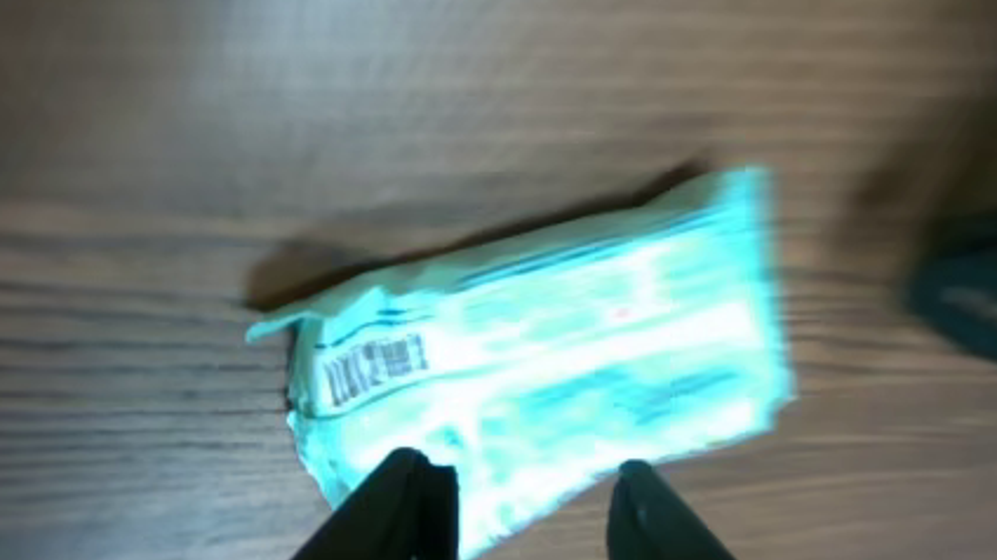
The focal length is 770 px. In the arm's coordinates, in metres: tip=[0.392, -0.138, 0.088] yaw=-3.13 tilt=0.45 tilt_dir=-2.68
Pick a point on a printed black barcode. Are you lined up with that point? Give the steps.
Printed black barcode: at (382, 361)
Going straight down, the gripper lands at: (360, 272)
Offset right in the image ≈ 0.002 m
Offset up in the image ≈ -0.018 m
Image right, in the arm's axes = (cos(yaw), sin(yaw)) = (cos(-3.13), sin(-3.13)) = (-1.000, -0.012)
Image up, in the arm's axes = (-sin(yaw), cos(yaw)) = (0.012, -1.000)
Move = offset right · image right + offset up · image up = 0.002 · (-1.000, -0.012) + (-0.018) · (0.012, -1.000) = (-0.002, 0.018) m
Goal = tip + move = (0.392, -0.138) + (-0.002, 0.018) = (0.390, -0.120) m
Distance to move = √((-0.002)² + 0.018²) = 0.018 m
Lined up (within 0.02 m)? 0.018 < 0.02, so yes
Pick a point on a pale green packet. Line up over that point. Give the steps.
Pale green packet: at (553, 351)
Going straight down, the gripper lands at: (360, 272)
Offset right in the image ≈ 0.043 m
Offset up in the image ≈ -0.021 m
Image right, in the arm's axes = (cos(yaw), sin(yaw)) = (cos(-3.13), sin(-3.13)) = (-1.000, -0.012)
Image up, in the arm's axes = (-sin(yaw), cos(yaw)) = (0.012, -1.000)
Move = offset right · image right + offset up · image up = 0.043 · (-1.000, -0.012) + (-0.021) · (0.012, -1.000) = (-0.043, 0.020) m
Goal = tip + move = (0.392, -0.138) + (-0.043, 0.020) = (0.349, -0.118) m
Distance to move = √((-0.043)² + 0.020²) = 0.047 m
Lined up to begin with (within 0.02 m)? 0.047 ≥ 0.02, so no
